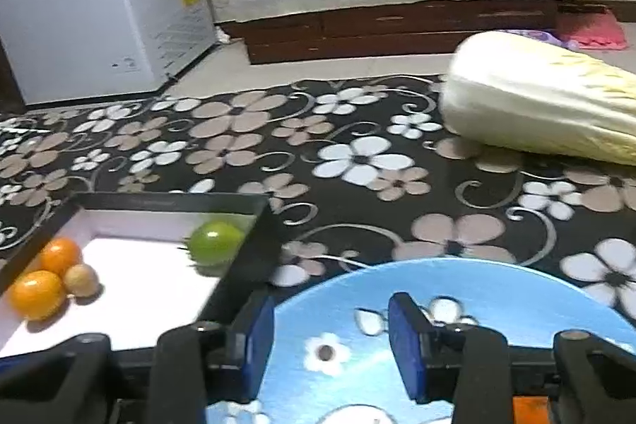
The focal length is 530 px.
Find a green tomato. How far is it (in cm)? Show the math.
Location: (216, 241)
Endpoints: (194, 263), (234, 223)
Apparent size = √((234 - 194)² + (263 - 223)²) = 57 px
Real size ≈ 3.6 cm
Depth = focal length · real size / apparent size = 530 · 3.6 / 57 = 33.5 cm
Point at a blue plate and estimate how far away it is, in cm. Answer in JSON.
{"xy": [330, 384], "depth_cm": 23.9}
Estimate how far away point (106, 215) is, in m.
0.376
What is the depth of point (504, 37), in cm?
37.0
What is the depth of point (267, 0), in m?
1.827
